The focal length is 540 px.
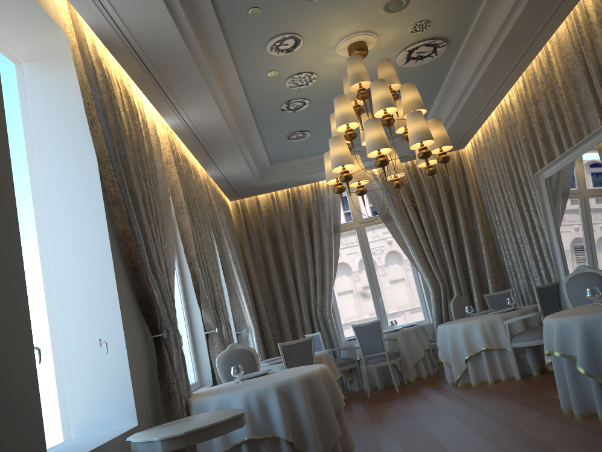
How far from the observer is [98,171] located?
15.1ft

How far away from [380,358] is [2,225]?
20.5 feet

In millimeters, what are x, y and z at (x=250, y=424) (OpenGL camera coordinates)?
(-412, -1633, -4404)

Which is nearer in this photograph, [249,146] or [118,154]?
[118,154]

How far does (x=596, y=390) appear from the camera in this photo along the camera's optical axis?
4293 mm

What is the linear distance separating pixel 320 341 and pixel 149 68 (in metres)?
5.30

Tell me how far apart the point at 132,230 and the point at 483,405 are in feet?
13.5

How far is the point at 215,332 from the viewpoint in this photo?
284 inches

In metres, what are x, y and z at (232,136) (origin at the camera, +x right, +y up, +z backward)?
(-0.98, 1.27, -7.65)

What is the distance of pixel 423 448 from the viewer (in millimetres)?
4615

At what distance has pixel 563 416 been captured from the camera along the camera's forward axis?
184 inches

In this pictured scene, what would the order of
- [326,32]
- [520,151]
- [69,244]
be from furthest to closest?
1. [520,151]
2. [326,32]
3. [69,244]

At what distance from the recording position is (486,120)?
32.5 ft

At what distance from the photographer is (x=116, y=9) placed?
4.41 meters

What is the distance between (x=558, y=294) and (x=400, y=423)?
2.68 m

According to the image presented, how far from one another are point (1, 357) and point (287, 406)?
8.20 feet

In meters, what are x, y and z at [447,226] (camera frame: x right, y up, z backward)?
(2.95, -0.02, -10.76)

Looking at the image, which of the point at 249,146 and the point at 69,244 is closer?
the point at 69,244

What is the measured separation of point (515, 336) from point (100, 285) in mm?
5058

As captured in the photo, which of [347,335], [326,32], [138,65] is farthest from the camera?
[347,335]

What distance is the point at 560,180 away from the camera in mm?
7061

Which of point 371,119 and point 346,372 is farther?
point 346,372

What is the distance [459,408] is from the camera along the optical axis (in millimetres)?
5925
